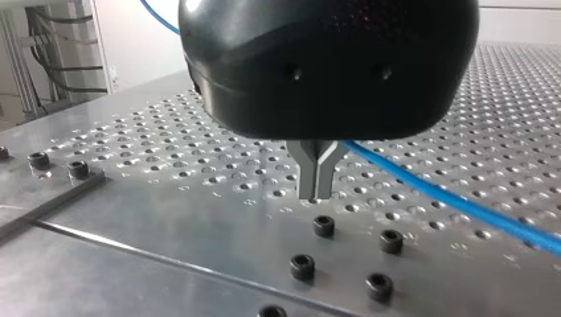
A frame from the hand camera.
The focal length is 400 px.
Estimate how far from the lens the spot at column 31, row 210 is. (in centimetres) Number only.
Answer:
19
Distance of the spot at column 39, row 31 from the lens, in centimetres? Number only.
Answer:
180
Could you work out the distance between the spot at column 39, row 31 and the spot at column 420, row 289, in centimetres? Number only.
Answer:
211
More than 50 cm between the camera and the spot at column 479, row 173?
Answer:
No.
